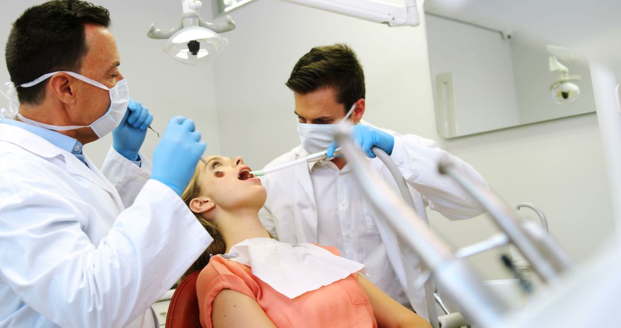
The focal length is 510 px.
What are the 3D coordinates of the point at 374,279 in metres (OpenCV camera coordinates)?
(0.23, 0.41, 1.85)

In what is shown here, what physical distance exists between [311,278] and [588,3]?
94 cm

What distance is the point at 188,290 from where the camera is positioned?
4.78 ft

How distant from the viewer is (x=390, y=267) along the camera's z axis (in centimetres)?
186

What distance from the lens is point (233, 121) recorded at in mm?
3326

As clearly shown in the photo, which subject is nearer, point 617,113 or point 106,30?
point 617,113

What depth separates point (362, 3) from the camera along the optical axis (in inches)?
72.8

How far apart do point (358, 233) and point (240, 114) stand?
1.63 metres

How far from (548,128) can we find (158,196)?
1.62 metres

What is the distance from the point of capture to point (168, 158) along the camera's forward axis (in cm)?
117

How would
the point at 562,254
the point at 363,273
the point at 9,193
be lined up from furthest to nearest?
the point at 363,273, the point at 9,193, the point at 562,254

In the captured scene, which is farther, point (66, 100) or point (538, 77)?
point (538, 77)

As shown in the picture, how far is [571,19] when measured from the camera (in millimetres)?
980

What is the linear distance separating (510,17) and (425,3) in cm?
52

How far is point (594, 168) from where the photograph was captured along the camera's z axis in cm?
194

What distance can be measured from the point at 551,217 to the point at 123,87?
166 cm

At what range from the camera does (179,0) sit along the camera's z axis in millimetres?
3393

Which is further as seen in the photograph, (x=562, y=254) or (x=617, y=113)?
(x=617, y=113)

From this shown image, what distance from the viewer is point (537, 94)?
2049 millimetres

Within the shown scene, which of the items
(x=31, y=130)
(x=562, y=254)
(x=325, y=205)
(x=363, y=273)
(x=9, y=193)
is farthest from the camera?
(x=325, y=205)

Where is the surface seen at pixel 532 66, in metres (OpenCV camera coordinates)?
(0.89, -0.39, 2.05)

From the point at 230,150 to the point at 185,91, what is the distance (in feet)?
1.55

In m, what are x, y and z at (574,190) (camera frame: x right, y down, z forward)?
(1.02, 0.10, 2.00)
